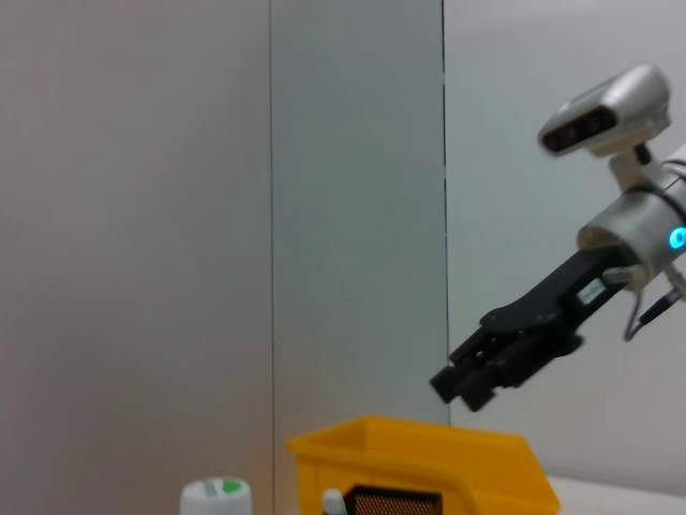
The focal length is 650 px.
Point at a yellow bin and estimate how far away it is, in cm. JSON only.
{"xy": [482, 472], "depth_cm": 64.8}
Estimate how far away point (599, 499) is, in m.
0.808
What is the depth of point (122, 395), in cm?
54.0
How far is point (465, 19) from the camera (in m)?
1.015
